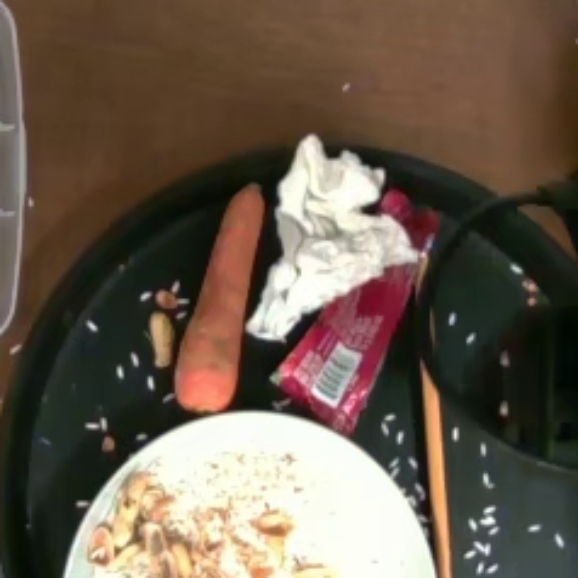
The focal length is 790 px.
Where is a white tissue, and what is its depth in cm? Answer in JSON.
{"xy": [346, 244], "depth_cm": 40.6}
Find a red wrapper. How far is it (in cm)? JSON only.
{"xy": [329, 367], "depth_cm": 41.4}
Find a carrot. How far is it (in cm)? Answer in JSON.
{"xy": [212, 343], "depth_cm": 38.5}
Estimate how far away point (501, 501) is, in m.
0.43
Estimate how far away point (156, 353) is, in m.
0.40
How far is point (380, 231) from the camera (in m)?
0.40
